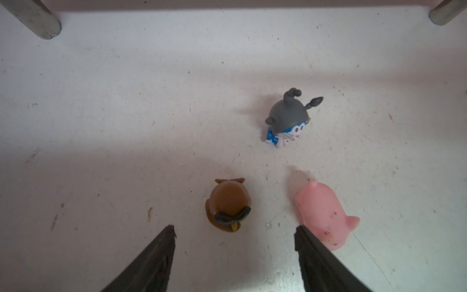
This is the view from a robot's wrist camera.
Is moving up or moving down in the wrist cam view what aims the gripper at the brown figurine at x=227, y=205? up
